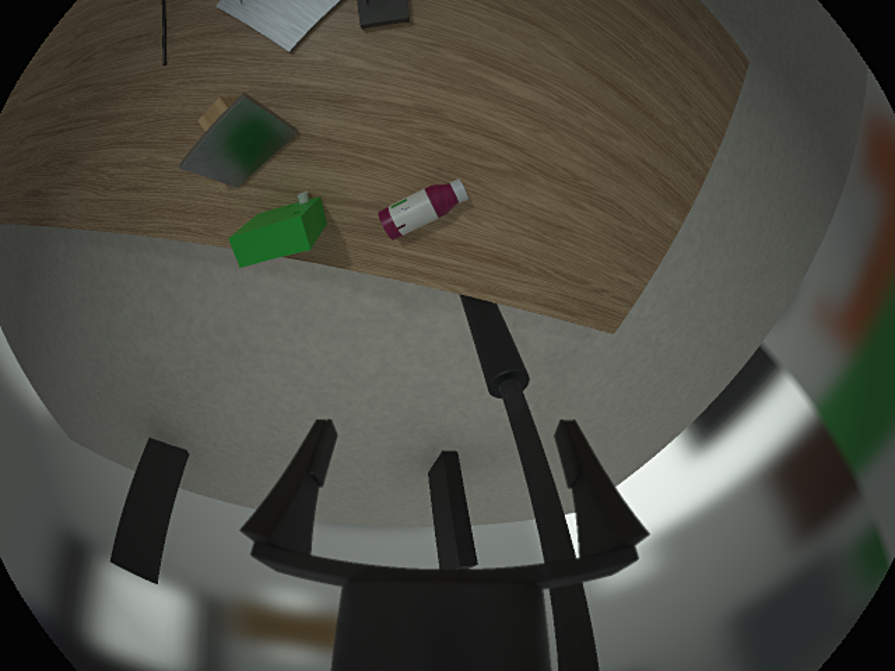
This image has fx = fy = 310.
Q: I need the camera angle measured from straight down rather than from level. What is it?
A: Approx. 40 deg
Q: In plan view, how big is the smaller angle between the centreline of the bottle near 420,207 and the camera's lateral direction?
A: Approx. 24 deg
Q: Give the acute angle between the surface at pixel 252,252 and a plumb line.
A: Approx. 90 deg
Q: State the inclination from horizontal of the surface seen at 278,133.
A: Approx. 53 deg
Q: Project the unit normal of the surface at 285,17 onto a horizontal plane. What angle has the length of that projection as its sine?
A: Approx. 0 deg
